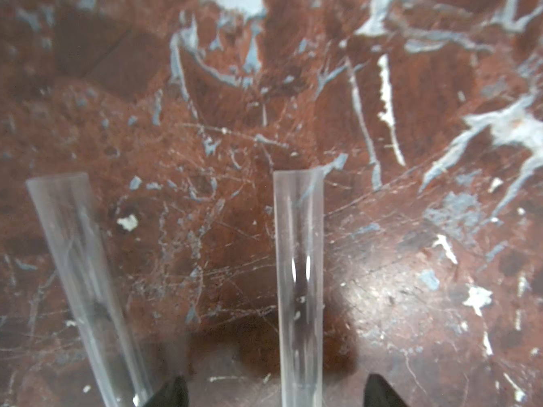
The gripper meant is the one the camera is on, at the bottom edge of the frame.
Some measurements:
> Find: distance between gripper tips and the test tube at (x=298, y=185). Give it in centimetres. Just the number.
6.7
